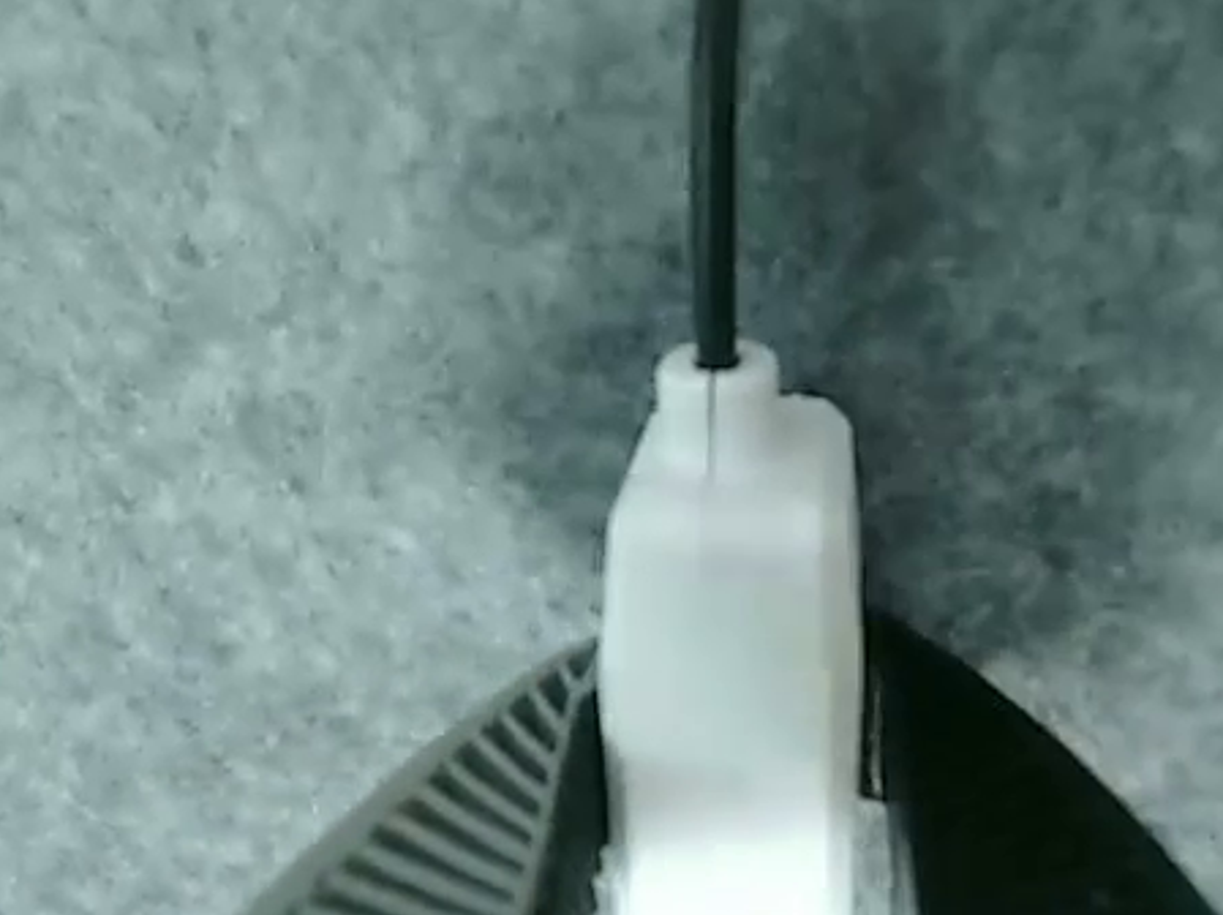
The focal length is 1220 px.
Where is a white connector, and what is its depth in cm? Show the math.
Position in the image: (731, 559)
Edges: (597, 671), (862, 671)
Size in the image = 862 - 597 = 265 px
True size ~ 2.3 cm
Depth = focal length * true size / size in the image = 1220 * 2.3 / 265 = 10.6 cm
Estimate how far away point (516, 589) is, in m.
0.14
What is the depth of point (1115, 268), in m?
0.10
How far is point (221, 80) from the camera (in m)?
0.12
